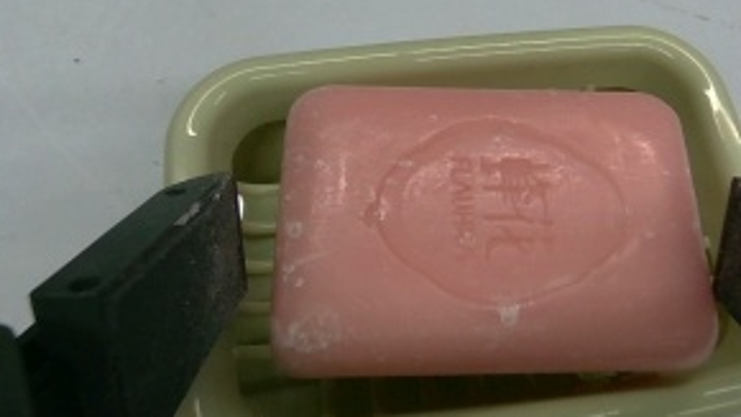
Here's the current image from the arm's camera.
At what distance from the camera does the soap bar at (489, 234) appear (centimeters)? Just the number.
9.4
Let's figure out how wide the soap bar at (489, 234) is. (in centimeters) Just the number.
5.0
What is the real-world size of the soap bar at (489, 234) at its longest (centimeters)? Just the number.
7.4
